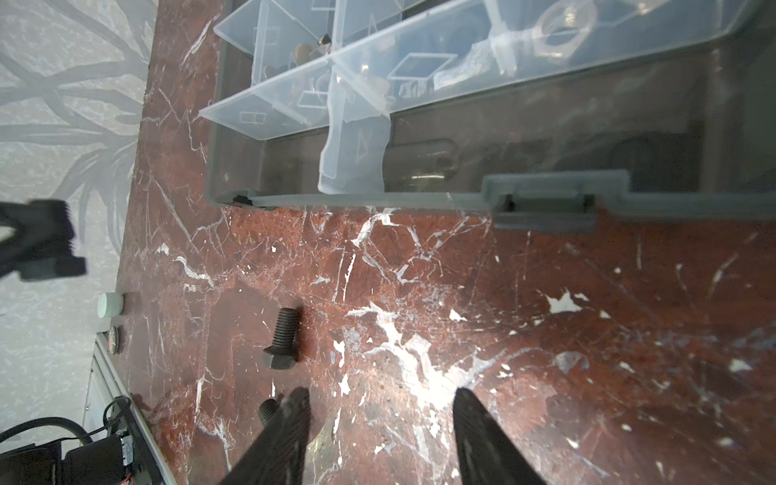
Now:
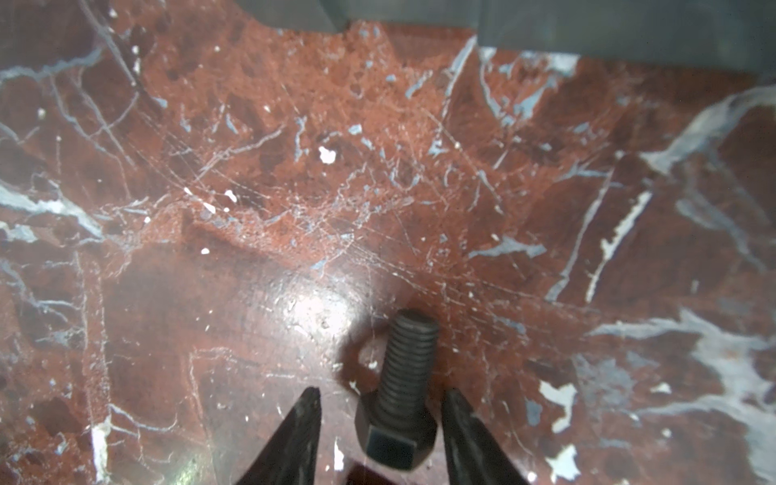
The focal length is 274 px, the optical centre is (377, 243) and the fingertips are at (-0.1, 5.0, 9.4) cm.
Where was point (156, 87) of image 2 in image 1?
[233, 229]
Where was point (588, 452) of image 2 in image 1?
[351, 377]
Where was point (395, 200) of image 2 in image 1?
[290, 264]
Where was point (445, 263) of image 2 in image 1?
[304, 288]
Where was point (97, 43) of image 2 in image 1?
[221, 216]
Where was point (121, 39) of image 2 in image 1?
[227, 214]
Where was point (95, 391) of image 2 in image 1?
[201, 361]
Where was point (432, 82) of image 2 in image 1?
[299, 221]
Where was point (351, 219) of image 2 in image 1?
[279, 273]
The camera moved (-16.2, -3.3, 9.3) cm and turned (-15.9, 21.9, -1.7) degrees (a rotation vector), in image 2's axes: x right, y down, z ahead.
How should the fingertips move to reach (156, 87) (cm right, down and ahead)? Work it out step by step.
Same point in image 1: (233, 229)
Lens distortion: small
Without the rotation = (233, 229) rotated by (15.9, -21.9, 1.7) degrees = (36, 119)
Shift in x = 36 - 156 = -120 px
Pixels from centre = 36 - 377 = -341 px
Depth = (focal length · move right - pixels from centre · move ahead) / shift = (274 · (-16.2) - (-341) · 9.3) / (-120) = (-4438.8 - (-3171.3)) / (-120) = -1267.5 / (-120) = 10.6 cm
Right of the camera ≈ -8.6 cm
Down from the camera ≈ -5.7 cm
Offset = (right, down, depth) - fingertips = (-8.6, -5.7, 10.6) - (-0.1, 5.0, 9.4) = (-8.5, -10.7, 1.2) cm
Is that point where the fingertips would close? no
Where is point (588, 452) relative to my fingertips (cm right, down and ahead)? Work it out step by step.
Same point in image 1: (351, 377)
Lens distortion: small
Without the rotation = (351, 377) rotated by (15.9, -21.9, 1.7) degrees = (240, 299)
Shift in x = 240 - 588 = -348 px
Pixels from centre = 240 - 377 = -137 px
Depth = (focal length · move right - pixels from centre · move ahead) / shift = (274 · (-16.2) - (-137) · 9.3) / (-348) = (-4438.8 - (-1274.1)) / (-348) = -3164.7 / (-348) = 9.1 cm
Right of the camera ≈ 7.1 cm
Down from the camera ≈ 6.5 cm
Offset = (right, down, depth) - fingertips = (7.1, 6.5, 9.1) - (-0.1, 5.0, 9.4) = (7.2, 1.5, -0.3) cm
Is that point where the fingertips would close? no
